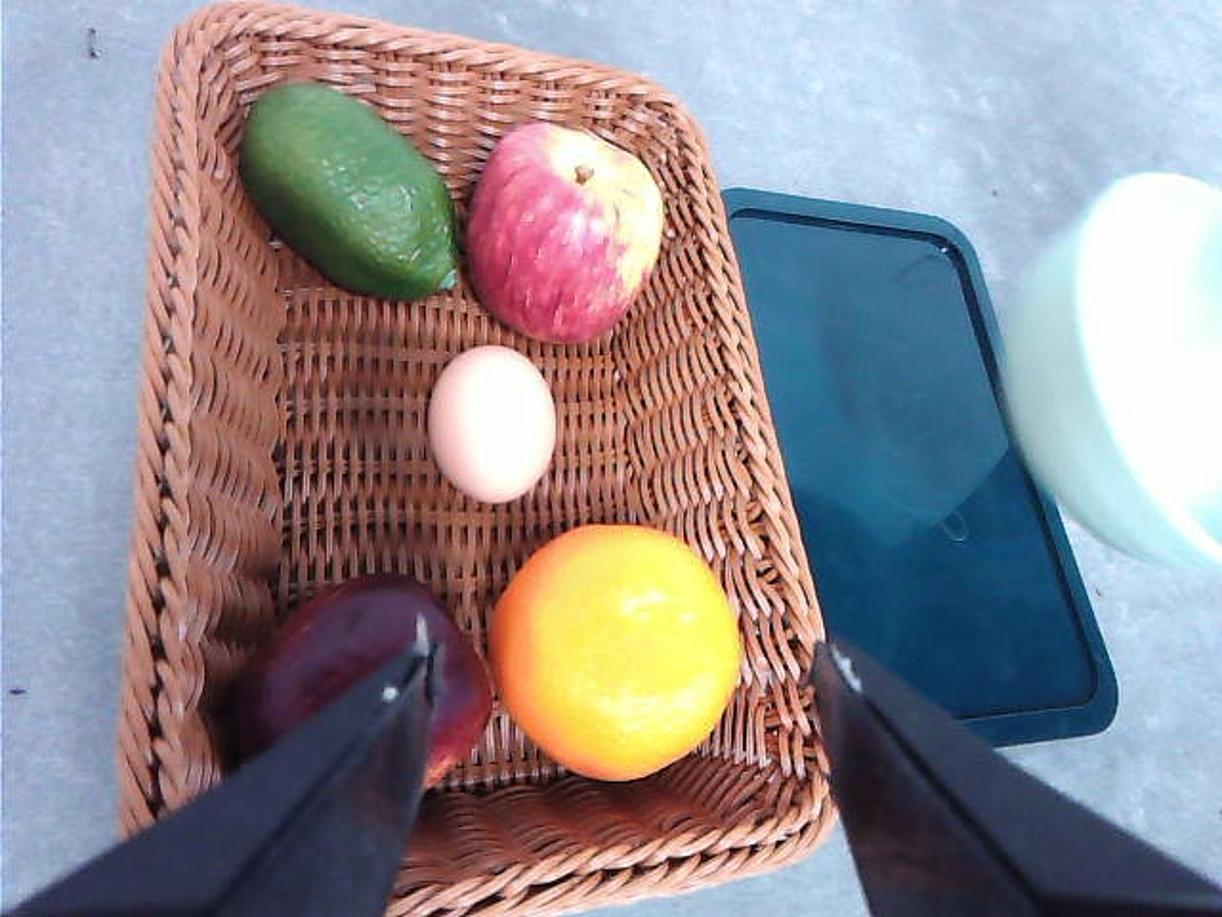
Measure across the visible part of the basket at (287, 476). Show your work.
True span ≈ 19.8 cm
Edge pixels: (137, 447), (786, 484)
Apparent span = √((786 - 137)² + (484 - 447)²) = 650 px
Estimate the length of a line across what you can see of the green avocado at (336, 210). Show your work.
True span ≈ 5.5 cm
Edge pixels: (297, 250), (406, 141)
Apparent span = √((406 - 297)² + (250 - 141)²) = 154 px
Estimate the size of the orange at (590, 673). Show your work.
True span ≈ 7.4 cm
Edge pixels: (529, 735), (703, 561)
Apparent span = √((703 - 529)² + (735 - 561)²) = 246 px
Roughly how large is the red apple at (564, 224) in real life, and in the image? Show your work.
True span ≈ 7.6 cm
Edge pixels: (514, 326), (606, 141)
Apparent span = √((606 - 514)² + (326 - 141)²) = 207 px
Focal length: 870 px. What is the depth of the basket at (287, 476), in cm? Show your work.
Distance = focal length · true span / apparent span = 870 · 19.8 / 650 = 26.5 cm
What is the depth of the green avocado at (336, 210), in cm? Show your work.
Distance = focal length · true span / apparent span = 870 · 5.5 / 154 = 31.1 cm
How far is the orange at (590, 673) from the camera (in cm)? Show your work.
Distance = focal length · true span / apparent span = 870 · 7.4 / 246 = 26.2 cm
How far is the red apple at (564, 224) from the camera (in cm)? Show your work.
Distance = focal length · true span / apparent span = 870 · 7.6 / 207 = 31.9 cm
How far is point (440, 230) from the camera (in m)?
0.307
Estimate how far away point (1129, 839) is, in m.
0.078
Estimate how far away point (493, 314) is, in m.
0.332
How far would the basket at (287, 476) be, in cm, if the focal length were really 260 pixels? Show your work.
Distance = focal length · true span / apparent span = 260 · 19.8 / 650 = 7.9 cm
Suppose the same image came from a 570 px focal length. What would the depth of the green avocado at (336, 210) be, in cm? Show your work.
Distance = focal length · true span / apparent span = 570 · 5.5 / 154 = 20.4 cm
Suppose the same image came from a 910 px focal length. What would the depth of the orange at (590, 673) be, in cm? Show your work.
Distance = focal length · true span / apparent span = 910 · 7.4 / 246 = 27.4 cm
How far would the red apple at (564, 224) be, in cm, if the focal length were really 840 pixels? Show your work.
Distance = focal length · true span / apparent span = 840 · 7.6 / 207 = 30.8 cm
